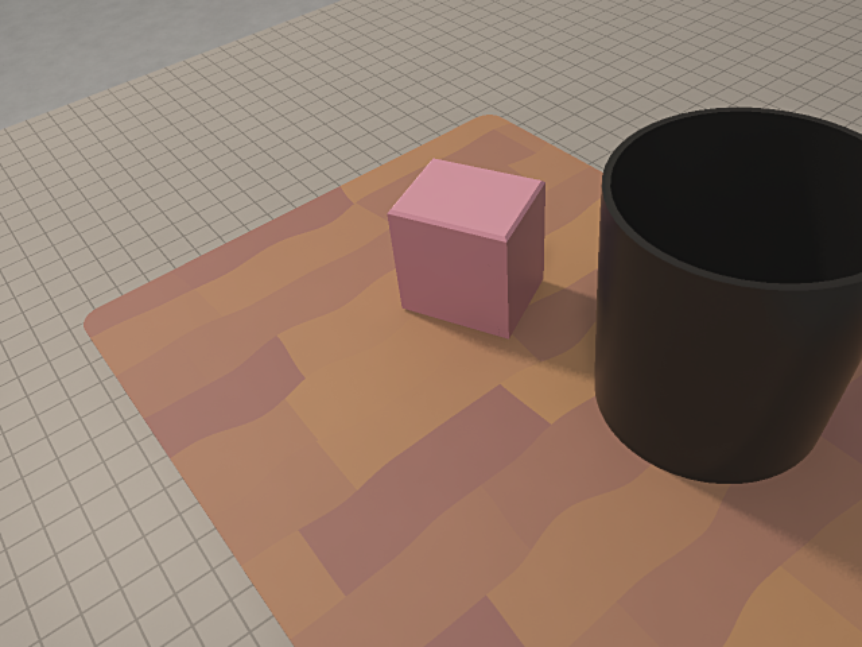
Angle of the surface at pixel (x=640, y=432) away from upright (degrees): 3 degrees
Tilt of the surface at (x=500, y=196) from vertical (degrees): 90 degrees
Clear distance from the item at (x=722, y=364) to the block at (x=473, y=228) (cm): 3.6 cm
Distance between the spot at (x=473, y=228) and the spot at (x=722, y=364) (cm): 10.8 cm
